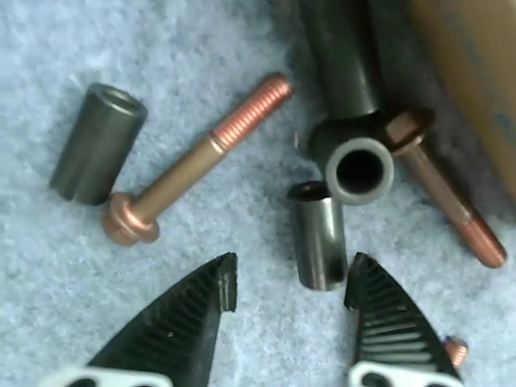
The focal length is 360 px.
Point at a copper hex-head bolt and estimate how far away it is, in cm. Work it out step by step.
Pixel: (130, 223)
Edge pixels: (109, 235), (280, 106)
Size in the image = sqrt((280 - 109)^2 + (235 - 106)^2) = 214 px
Actual size ≈ 6.8 cm
Depth = focal length * actual size / size in the image = 360 * 6.8 / 214 = 11.4 cm
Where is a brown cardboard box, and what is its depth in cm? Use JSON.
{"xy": [468, 34], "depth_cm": 8.0}
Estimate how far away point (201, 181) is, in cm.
12.6
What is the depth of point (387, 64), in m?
0.113
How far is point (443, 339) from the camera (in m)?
0.153
